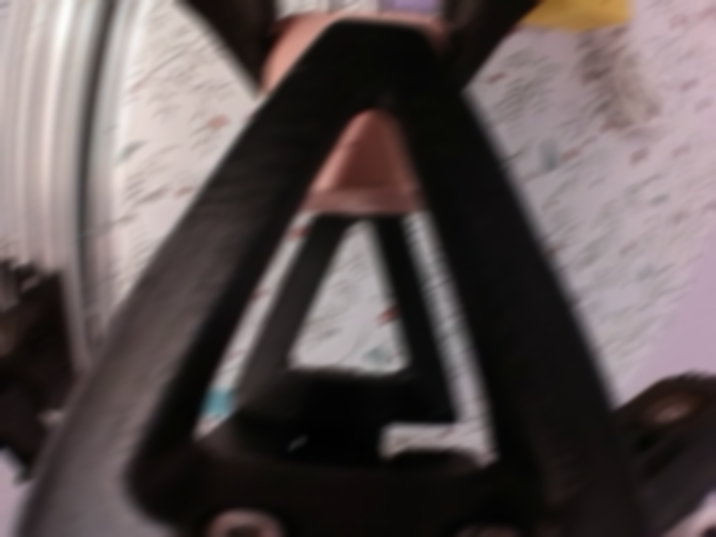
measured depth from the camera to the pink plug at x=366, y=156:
6.9cm
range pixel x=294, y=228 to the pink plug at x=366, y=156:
23.9cm
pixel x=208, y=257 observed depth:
3.7cm
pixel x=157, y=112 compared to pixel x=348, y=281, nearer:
pixel x=157, y=112
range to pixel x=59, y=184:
24.7cm
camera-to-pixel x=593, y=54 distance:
26.4cm
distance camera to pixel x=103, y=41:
21.5cm
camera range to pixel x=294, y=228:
30.2cm
